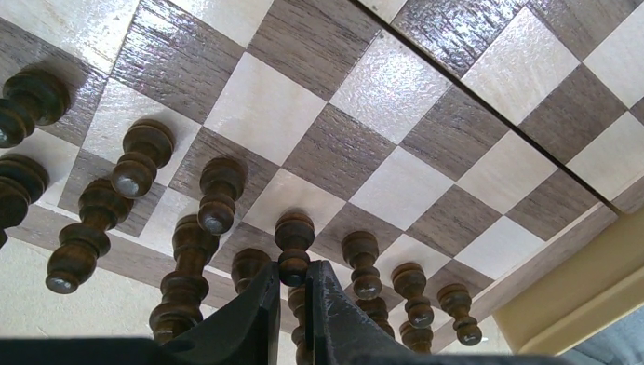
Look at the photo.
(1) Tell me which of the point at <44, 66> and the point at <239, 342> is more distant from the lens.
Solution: point at <44, 66>
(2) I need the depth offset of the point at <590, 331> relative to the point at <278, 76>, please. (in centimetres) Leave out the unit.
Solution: 4.3
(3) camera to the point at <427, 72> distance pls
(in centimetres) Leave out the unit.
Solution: 13.0
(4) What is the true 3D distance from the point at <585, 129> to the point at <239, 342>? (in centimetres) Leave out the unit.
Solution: 14.4
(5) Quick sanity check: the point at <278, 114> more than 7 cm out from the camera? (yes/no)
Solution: yes
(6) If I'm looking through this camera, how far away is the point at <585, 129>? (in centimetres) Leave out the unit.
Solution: 14.7
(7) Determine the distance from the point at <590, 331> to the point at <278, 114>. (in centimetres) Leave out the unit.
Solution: 16.1
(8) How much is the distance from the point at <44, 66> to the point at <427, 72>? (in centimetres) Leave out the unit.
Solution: 11.7
